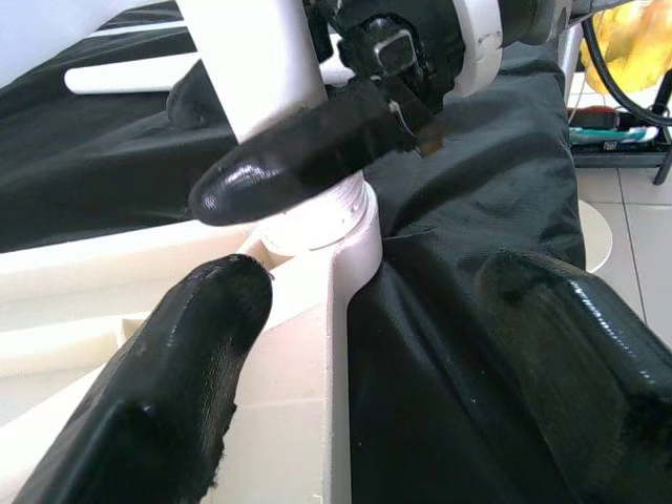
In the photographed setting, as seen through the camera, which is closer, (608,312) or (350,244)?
(608,312)

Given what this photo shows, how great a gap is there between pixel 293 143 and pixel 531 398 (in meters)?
0.09

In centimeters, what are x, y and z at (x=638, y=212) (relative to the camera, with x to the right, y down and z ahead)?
(61.7, -8.5, 86.5)

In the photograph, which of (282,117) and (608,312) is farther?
(282,117)

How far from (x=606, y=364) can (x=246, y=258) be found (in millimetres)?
69

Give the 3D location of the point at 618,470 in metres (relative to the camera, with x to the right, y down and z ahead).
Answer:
(0.041, 0.031, 0.061)

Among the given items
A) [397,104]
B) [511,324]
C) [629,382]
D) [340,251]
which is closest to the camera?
[629,382]

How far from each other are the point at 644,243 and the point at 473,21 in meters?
0.90

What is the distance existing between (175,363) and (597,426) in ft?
0.21

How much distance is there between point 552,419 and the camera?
7.4 cm

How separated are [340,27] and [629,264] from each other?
2.894 feet

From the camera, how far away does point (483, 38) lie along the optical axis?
130 millimetres

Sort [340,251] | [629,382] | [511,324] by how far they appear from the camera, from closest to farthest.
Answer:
1. [629,382]
2. [511,324]
3. [340,251]

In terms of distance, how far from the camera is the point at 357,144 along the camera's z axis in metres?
0.13

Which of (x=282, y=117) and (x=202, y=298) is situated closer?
(x=202, y=298)

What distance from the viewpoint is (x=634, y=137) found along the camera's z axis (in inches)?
34.71

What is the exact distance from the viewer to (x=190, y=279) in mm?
81

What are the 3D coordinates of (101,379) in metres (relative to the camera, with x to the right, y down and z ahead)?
(-0.034, 0.018, 0.062)

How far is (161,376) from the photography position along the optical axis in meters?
0.06

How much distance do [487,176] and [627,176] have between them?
87.3 cm

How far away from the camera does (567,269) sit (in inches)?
3.08

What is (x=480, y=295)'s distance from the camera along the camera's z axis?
10.2 cm

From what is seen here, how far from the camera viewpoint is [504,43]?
0.14 meters
